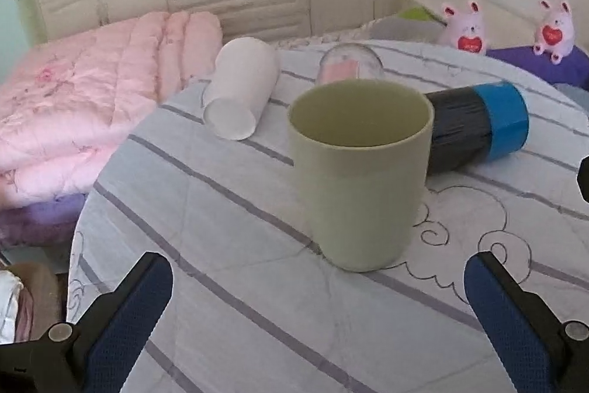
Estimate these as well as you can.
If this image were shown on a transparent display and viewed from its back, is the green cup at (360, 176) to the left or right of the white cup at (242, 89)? left
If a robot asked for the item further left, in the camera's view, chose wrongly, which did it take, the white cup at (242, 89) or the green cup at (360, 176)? the green cup
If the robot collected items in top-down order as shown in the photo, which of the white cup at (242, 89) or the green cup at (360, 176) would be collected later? the green cup
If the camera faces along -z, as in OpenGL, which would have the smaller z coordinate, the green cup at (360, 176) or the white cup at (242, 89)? the white cup
